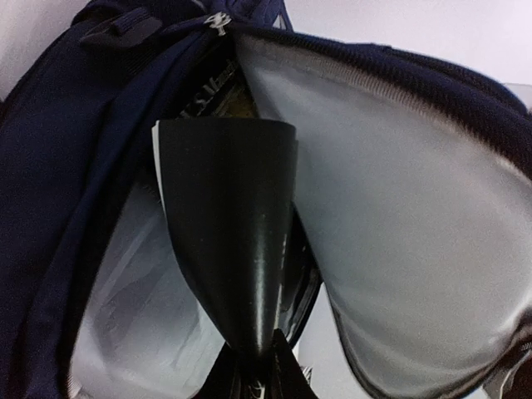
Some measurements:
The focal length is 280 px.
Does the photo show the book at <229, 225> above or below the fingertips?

above

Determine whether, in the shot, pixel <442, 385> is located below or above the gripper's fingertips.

below

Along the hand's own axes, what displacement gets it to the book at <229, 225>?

left 0.009 m / up 0.044 m / forward 0.006 m

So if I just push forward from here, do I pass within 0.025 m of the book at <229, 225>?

no

